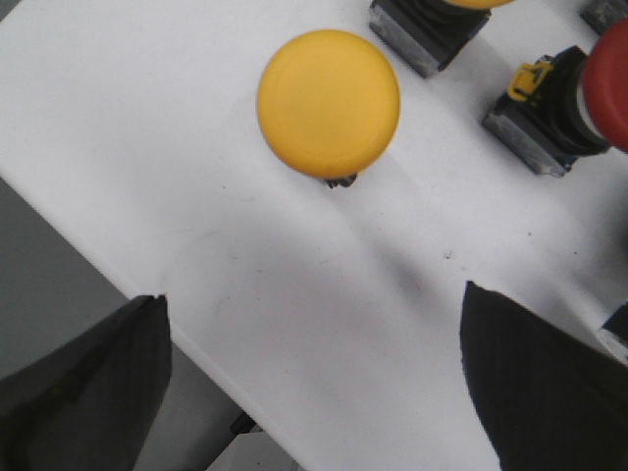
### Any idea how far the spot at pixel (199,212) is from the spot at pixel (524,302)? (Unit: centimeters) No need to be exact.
About 14 cm apart.

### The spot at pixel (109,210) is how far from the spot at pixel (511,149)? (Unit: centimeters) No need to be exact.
About 17 cm, straight-line.

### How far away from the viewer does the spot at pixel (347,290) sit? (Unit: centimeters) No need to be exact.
I'd estimate 20 cm.

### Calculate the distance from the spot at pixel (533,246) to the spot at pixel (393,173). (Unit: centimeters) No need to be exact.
That's roughly 7 cm.

